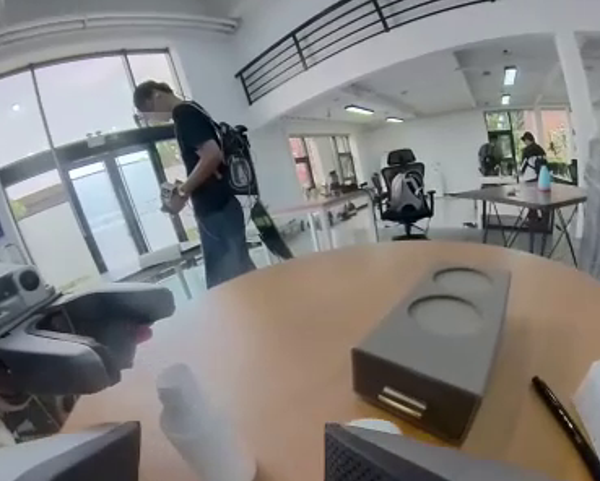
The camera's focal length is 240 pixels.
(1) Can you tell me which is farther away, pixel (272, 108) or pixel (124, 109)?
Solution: Pixel (272, 108).
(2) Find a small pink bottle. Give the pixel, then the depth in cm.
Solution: No small pink bottle in view.
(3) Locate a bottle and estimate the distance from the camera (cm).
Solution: (200, 434), 16 cm
